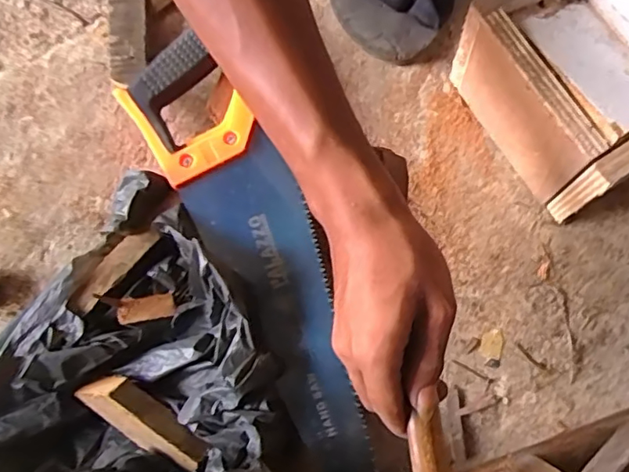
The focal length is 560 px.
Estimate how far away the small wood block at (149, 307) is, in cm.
42.8
